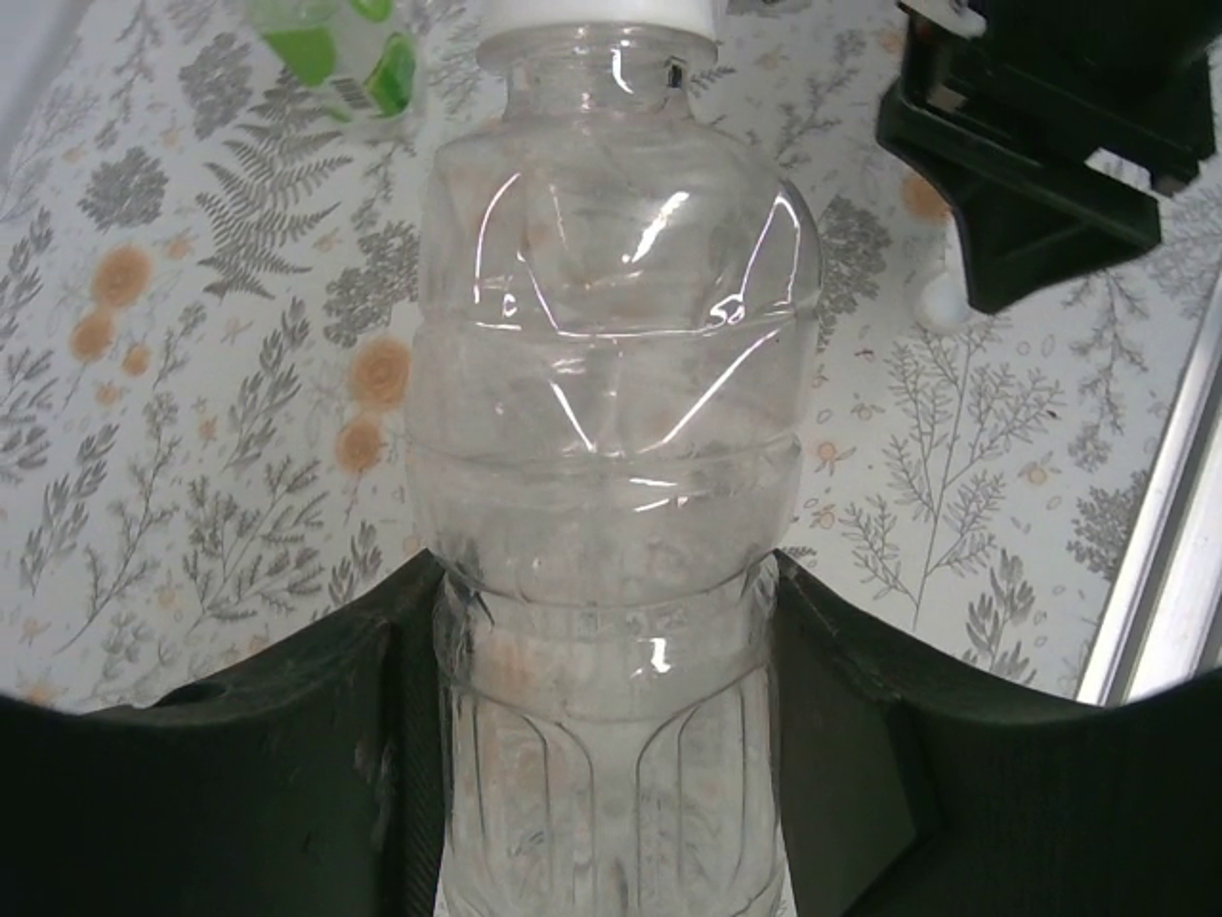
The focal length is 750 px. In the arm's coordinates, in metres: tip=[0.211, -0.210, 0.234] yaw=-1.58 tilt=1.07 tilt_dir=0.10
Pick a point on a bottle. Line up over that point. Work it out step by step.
Bottle: pixel (621, 266)
Where the gripper would land: (610, 554)
Error right in the image ≈ 0.014 m
Error up in the image ≈ 0.031 m
Image right, in the arm's axes = (cos(yaw), sin(yaw)) = (cos(-1.58), sin(-1.58)) = (-0.009, -1.000)
Image up, in the arm's axes = (-sin(yaw), cos(yaw)) = (1.000, -0.009)
Move = error right × image right + error up × image up = 0.014 × (-0.009, -1.000) + 0.031 × (1.000, -0.009) = (0.031, -0.014) m
New position = tip + move = (0.211, -0.210) + (0.031, -0.014) = (0.242, -0.224) m
Distance to move = √(0.031² + (-0.014)²) = 0.034 m
Lined up before the move (within 0.02 m)? 0.034 ≥ 0.02, so no
